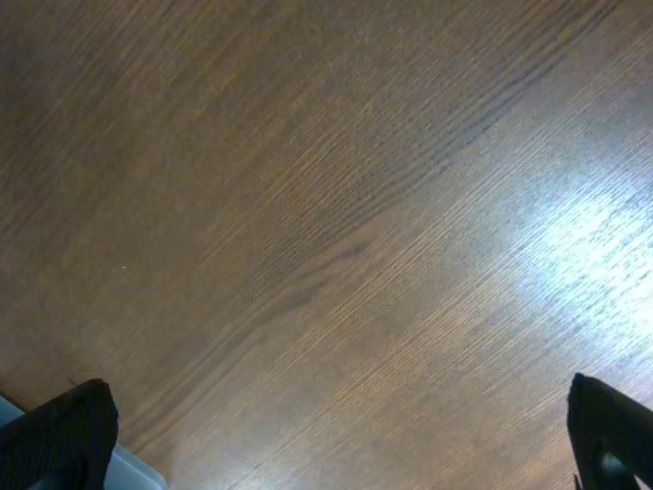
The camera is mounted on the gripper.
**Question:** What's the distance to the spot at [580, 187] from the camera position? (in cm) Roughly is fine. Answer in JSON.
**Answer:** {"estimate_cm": 29}

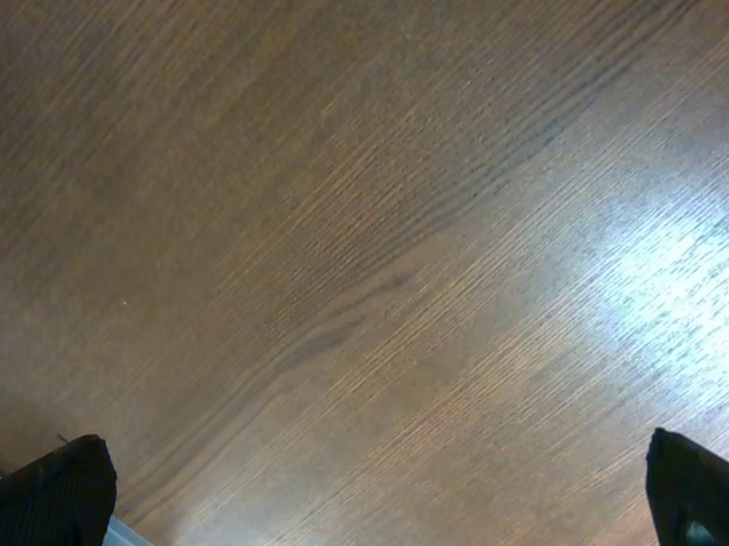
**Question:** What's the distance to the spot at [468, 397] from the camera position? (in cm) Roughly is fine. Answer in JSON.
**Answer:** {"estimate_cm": 32}

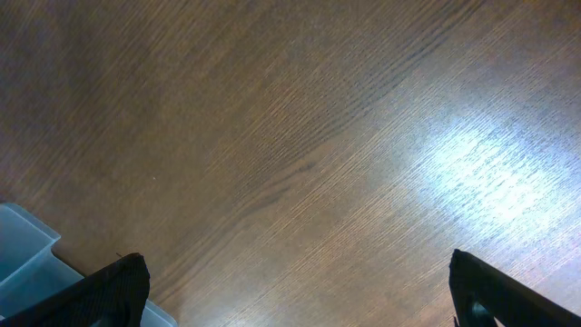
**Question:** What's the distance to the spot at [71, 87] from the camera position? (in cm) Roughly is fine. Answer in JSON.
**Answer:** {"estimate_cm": 28}

